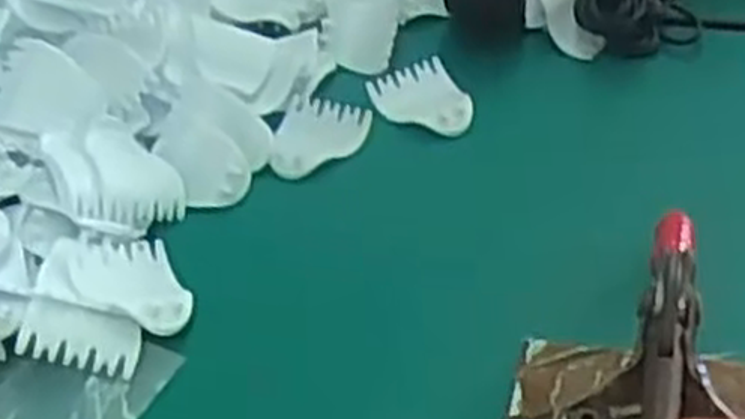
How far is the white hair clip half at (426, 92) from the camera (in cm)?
53.9
